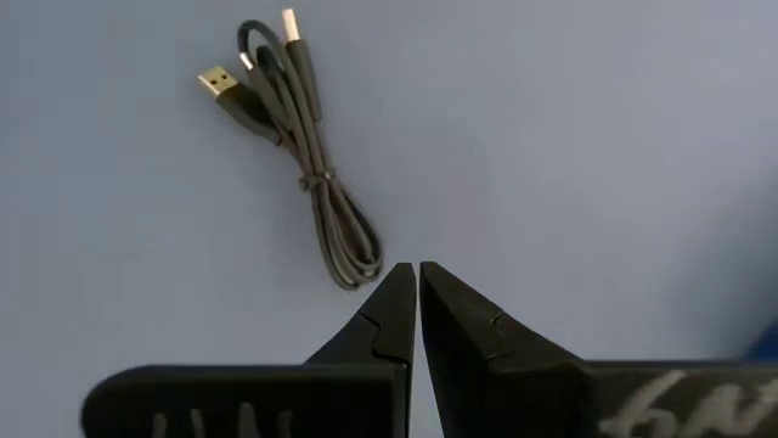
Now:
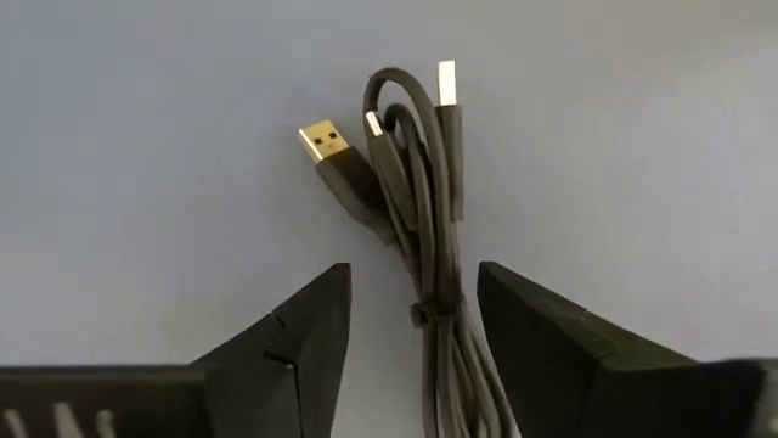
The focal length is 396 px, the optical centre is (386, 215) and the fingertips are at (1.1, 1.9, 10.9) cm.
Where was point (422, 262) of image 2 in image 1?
[300, 149]
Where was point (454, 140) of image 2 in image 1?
[302, 64]
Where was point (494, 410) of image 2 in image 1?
[365, 236]
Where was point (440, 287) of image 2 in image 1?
[315, 163]
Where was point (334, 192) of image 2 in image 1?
[233, 116]
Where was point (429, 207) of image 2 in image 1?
[295, 111]
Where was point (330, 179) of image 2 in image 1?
[227, 107]
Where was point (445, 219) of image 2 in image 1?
[307, 117]
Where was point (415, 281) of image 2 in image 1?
[299, 163]
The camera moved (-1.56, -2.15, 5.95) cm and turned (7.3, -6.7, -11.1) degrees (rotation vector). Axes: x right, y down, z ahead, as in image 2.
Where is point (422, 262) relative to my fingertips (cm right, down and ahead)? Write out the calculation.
Match in image 1: (300, 149)
Lens distortion: small
Corrected for the turn = (300, 149) rotated by (-7.3, 6.7, 11.1) degrees = (357, 190)
Shift in y = 190 - 262 = -72 px
Pixels from centre = 190 - 215 = -25 px
Depth = (focal length * move down - pixels from centre * move ahead) / shift = (396 * (-2.15) - (-25) * 5.95) / (-72) = (-851.4 - (-148.75)) / (-72) = -702.65 / (-72) = 9.8 cm
Right of the camera = (x - centre x) * depth / focal length = (422 - 386) * 9.8 / 396 = 0.9 cm
Down from the camera = (y - centre y) * depth / focal length = (262 - 215) * 9.8 / 396 = 1.2 cm
From the fingertips = (right, down, depth) - fingertips = (0.9, 1.2, 9.8) - (1.1, 1.9, 10.9) = (-0.2, -0.7, -1.1) cm
Would the fingertips close on that exact spot? maybe
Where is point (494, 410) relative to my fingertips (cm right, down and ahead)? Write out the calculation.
Match in image 1: (365, 236)
Lens distortion: small
Corrected for the turn = (365, 236) rotated by (-7.3, 6.7, 11.1) degrees = (403, 287)
Shift in y = 287 - 410 = -123 px
Pixels from centre = 287 - 215 = 72 px
Depth = (focal length * move down - pixels from centre * move ahead) / shift = (396 * (-2.15) - 72 * 5.95) / (-123) = (-851.4 - 428.4) / (-123) = -1279.8 / (-123) = 10.4 cm
Right of the camera = (x - centre x) * depth / focal length = (494 - 386) * 10.4 / 396 = 2.8 cm
Down from the camera = (y - centre y) * depth / focal length = (410 - 215) * 10.4 / 396 = 5.1 cm
From the fingertips = (right, down, depth) - fingertips = (2.8, 5.1, 10.4) - (1.1, 1.9, 10.9) = (1.7, 3.2, -0.5) cm
Would the fingertips close on that exact spot? no
